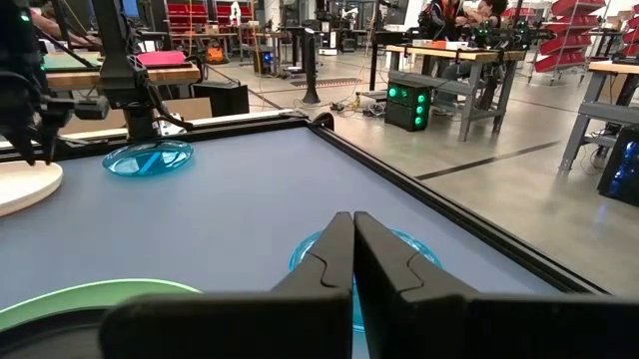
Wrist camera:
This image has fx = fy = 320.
Before approaching the large light green plate seen at (105,293), the arm must first move 200 millimetres to the left and 137 millimetres down.
Looking down the gripper's axis, the fingertips are behind the large light green plate seen at (105,293) by 130 millimetres.
